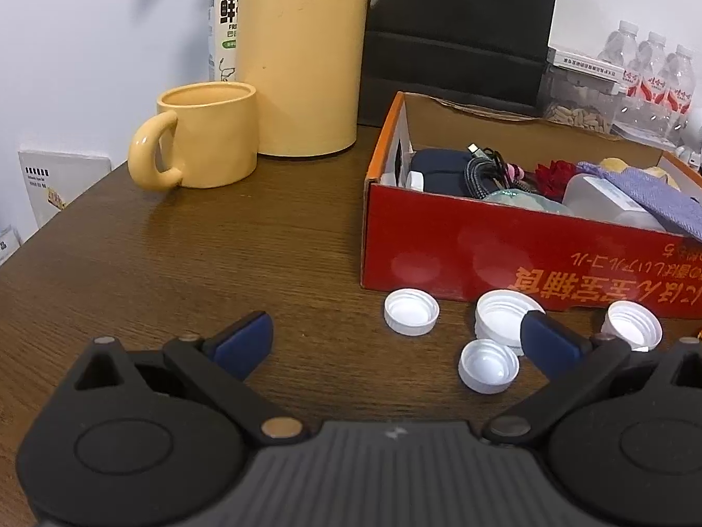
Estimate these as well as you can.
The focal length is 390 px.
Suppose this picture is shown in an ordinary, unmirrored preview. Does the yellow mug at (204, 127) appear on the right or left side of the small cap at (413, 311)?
left

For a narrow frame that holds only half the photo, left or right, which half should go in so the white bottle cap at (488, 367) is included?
right

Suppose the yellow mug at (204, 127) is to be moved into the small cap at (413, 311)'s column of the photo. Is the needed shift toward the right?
yes

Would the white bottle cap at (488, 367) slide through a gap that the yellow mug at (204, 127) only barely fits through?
yes

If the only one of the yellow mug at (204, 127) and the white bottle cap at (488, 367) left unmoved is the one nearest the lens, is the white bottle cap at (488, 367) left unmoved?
yes

